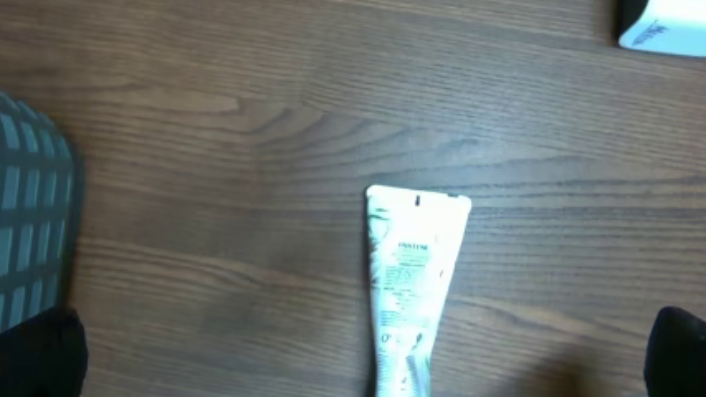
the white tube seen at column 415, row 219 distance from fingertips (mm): 301
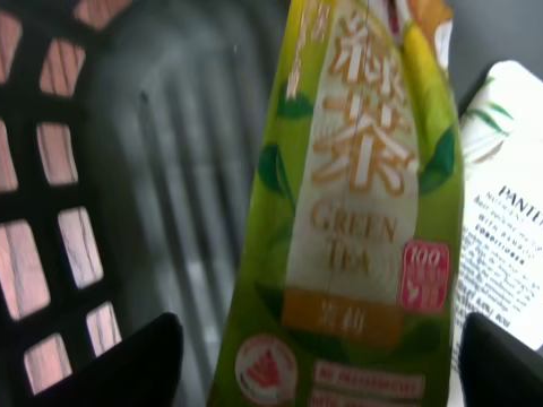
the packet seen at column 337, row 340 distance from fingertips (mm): 16
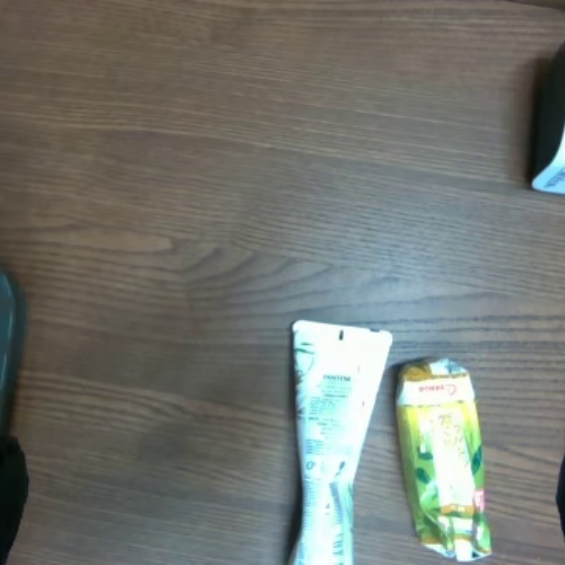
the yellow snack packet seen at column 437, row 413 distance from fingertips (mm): 297
